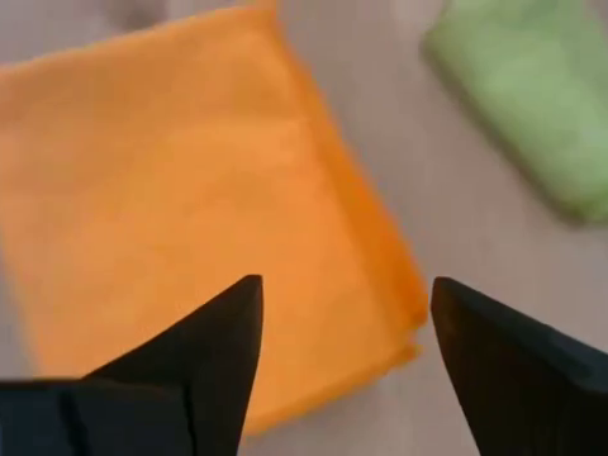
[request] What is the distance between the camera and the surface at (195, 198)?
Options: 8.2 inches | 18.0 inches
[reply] 8.2 inches
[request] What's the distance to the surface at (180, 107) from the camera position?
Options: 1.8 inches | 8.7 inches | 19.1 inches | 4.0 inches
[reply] 8.7 inches
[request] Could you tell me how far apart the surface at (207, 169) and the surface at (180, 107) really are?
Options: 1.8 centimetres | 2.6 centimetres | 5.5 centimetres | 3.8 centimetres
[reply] 3.8 centimetres
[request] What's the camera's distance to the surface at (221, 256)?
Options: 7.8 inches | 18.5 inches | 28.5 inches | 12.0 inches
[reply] 7.8 inches
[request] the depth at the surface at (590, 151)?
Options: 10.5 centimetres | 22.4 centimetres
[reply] 22.4 centimetres
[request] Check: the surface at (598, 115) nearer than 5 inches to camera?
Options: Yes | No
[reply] No
